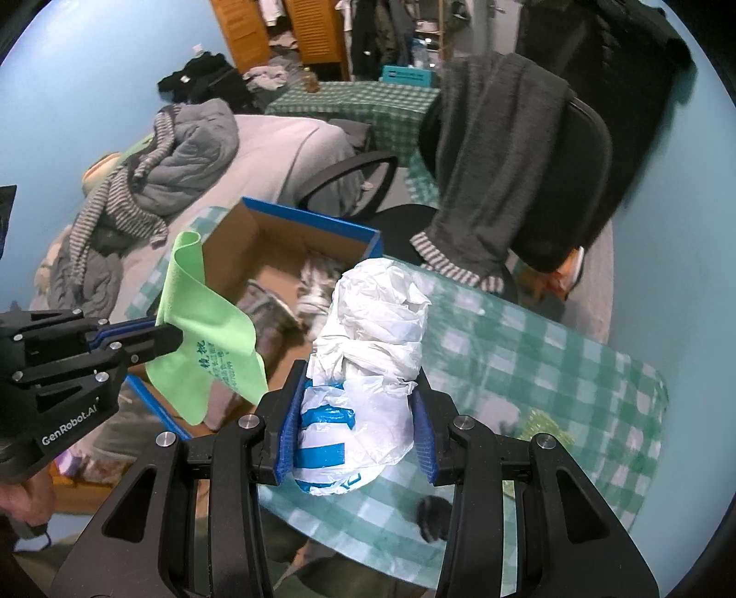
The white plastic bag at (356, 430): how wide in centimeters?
4.5 cm
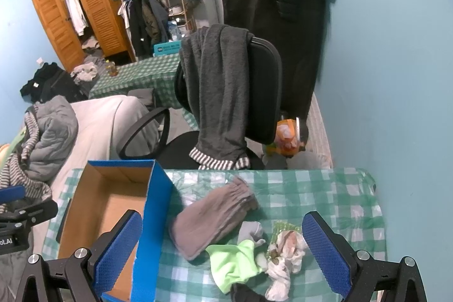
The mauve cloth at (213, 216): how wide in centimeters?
9.1 cm
